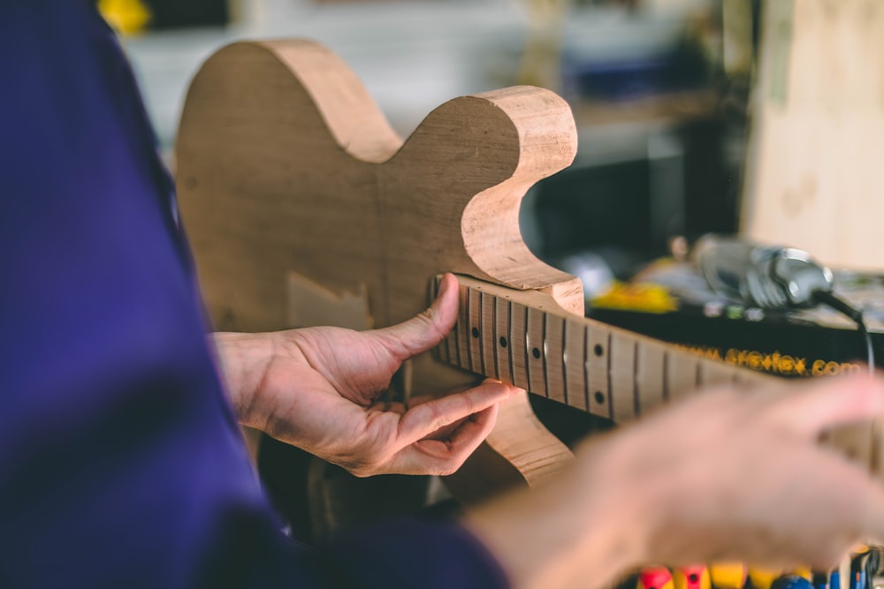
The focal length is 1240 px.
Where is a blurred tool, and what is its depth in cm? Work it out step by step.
Pixel: (771, 277)
Opposite edges: (695, 247), (864, 321)
Size in the image = √((864 − 695)² + (321 − 247)²) = 184 px
Actual size ≈ 16.9 cm
Distance = focal length × actual size ÷ size in the image = 1240 × 16.9 ÷ 184 = 113.9 cm
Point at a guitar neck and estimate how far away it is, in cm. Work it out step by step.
Pixel: (574, 355)
Opposite edges: (454, 326), (770, 379)
Size in the image = √((770 − 454)² + (379 − 326)²) = 320 px
Actual size ≈ 22.5 cm
Distance = focal length × actual size ÷ size in the image = 1240 × 22.5 ÷ 320 = 87.2 cm
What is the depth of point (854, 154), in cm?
149.5
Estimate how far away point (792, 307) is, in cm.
110.4
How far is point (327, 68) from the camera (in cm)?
111.0
